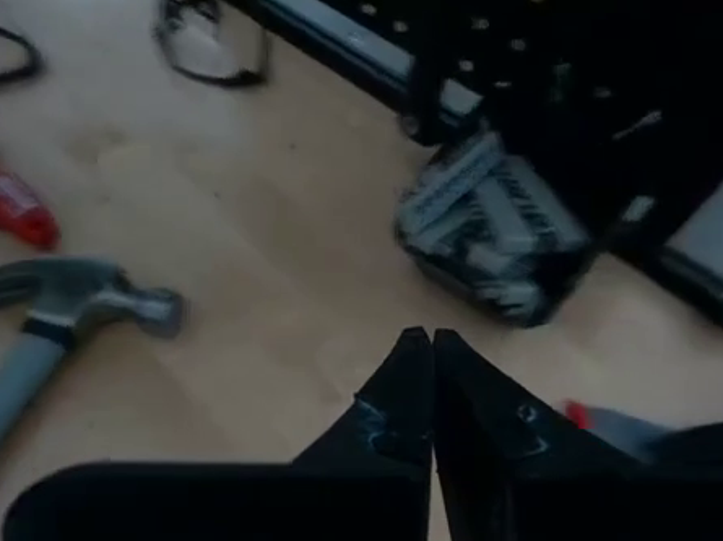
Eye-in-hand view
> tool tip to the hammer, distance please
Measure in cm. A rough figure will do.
22 centimetres
